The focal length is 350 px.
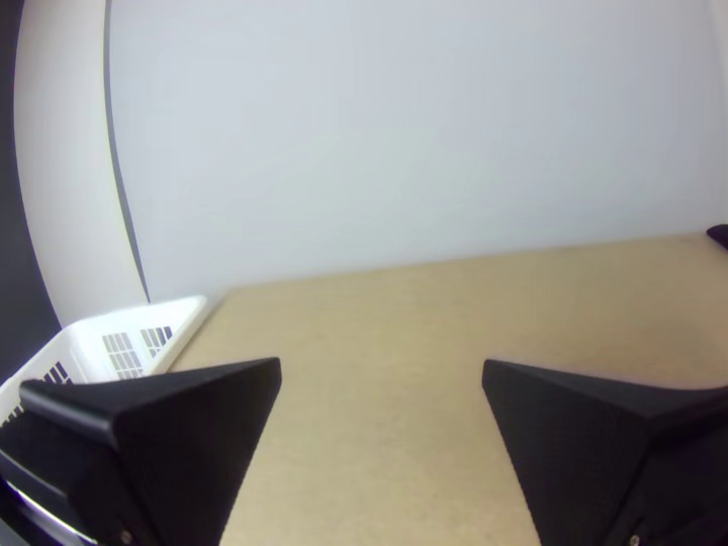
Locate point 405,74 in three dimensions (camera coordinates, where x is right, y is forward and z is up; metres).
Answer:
(0.070, 0.542, 0.352)

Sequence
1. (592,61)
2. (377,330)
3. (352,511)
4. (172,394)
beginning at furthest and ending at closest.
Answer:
(592,61)
(377,330)
(352,511)
(172,394)

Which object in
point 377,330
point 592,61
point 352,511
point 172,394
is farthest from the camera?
point 592,61

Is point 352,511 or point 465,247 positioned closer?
point 352,511

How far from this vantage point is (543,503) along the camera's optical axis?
64mm

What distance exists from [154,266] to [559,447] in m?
0.88

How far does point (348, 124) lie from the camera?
588 mm

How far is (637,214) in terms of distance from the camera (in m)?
0.59

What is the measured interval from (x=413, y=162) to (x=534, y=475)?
1.947ft

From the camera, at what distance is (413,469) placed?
0.671 feet

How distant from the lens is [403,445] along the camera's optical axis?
0.23m

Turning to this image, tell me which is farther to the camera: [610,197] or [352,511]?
[610,197]

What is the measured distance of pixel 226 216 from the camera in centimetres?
67.7

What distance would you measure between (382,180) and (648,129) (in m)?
0.59

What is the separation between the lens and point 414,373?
301 mm

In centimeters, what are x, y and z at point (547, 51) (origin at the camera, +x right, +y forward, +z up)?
(33.7, 48.9, 42.0)

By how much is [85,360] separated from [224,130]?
1.801 feet

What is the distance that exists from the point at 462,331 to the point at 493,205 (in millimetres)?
358

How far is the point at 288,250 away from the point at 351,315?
32.1 centimetres

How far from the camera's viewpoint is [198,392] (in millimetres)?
64

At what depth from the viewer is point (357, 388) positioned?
29.3 centimetres

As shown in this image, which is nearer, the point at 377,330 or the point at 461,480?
the point at 461,480

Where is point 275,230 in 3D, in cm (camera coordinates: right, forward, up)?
(-17.7, 68.0, 8.6)
